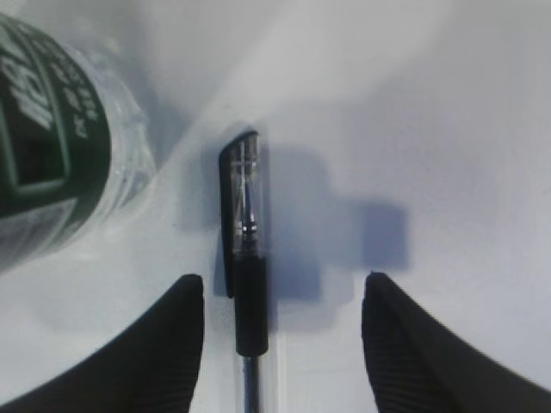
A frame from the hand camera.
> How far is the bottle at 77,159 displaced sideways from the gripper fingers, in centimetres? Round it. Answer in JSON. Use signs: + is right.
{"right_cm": -4}
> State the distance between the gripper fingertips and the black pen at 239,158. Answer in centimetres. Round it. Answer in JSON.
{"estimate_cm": 4}
